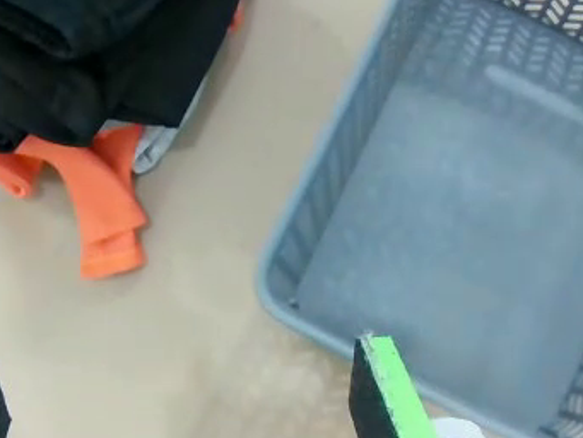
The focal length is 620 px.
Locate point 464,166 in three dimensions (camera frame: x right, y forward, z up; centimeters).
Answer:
(12.1, 42.5, 3.6)

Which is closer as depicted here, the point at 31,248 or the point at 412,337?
the point at 412,337

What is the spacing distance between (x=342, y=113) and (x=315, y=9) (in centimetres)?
18.6

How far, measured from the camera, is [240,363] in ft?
1.334

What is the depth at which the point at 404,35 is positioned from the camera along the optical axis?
0.393m

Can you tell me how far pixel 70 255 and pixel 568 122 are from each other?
14.85 inches

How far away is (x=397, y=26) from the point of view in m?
0.352

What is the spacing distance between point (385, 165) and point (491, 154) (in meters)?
0.077

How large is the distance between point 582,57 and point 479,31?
85 millimetres

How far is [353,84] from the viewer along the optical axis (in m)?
0.311

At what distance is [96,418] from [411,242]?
0.809ft

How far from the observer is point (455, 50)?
44.5 centimetres

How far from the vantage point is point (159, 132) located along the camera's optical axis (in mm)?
429

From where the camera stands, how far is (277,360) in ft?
1.332

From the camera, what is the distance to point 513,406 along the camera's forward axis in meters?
0.387

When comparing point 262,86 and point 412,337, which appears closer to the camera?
point 412,337

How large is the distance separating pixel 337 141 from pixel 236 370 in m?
0.173

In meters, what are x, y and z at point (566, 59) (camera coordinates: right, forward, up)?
(0.215, 0.439, 0.120)

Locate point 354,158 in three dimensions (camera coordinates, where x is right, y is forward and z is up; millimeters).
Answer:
(42, 409, 40)

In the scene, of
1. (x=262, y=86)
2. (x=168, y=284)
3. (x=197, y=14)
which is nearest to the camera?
(x=197, y=14)

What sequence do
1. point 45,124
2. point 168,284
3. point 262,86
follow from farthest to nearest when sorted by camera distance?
point 262,86, point 168,284, point 45,124

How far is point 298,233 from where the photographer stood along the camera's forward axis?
336 millimetres
